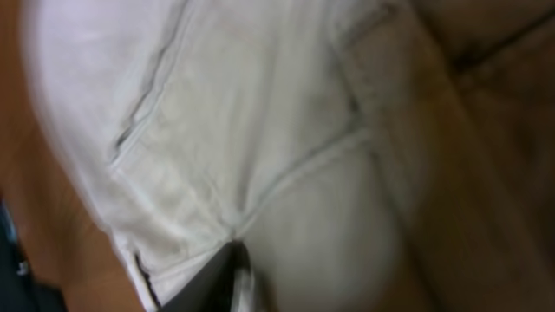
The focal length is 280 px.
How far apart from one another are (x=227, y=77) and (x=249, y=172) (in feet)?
0.231

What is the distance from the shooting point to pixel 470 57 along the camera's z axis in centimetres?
13.4

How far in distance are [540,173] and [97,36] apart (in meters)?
0.342

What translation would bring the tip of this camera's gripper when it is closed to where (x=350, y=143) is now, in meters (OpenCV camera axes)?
(0.046, -0.042, 0.075)

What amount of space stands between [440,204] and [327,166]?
6.7 cm

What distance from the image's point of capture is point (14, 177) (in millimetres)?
430

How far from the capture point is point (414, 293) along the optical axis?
0.174m

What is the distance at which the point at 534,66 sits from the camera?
0.409ft

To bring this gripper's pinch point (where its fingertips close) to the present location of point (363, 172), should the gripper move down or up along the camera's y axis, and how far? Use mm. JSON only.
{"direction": "up", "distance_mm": 25}

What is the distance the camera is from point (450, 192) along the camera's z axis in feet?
0.496

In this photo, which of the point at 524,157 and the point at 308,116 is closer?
the point at 524,157

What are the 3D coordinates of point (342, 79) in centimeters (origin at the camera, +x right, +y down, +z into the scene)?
(4.0, -4.4, 16.3)

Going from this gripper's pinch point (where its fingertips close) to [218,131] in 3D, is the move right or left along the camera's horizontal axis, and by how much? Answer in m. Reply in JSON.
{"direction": "left", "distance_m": 0.044}

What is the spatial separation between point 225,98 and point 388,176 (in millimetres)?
124

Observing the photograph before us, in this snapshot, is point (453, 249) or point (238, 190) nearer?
point (453, 249)

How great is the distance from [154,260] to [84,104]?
182 millimetres

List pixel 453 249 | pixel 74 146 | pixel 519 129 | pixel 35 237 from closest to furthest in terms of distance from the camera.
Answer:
1. pixel 519 129
2. pixel 453 249
3. pixel 74 146
4. pixel 35 237

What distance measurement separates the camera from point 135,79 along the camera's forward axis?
247 mm

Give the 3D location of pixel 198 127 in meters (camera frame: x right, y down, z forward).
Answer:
(-0.062, -0.022, 0.226)

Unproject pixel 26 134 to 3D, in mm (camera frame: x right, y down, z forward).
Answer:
(-337, -27, 377)

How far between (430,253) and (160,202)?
0.228 m

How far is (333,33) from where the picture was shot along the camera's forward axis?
0.525 ft

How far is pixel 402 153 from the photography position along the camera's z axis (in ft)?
0.516

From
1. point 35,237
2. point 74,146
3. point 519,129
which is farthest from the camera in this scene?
point 35,237

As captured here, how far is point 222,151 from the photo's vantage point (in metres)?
0.220

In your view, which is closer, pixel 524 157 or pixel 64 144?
pixel 524 157

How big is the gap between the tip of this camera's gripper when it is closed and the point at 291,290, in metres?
0.144
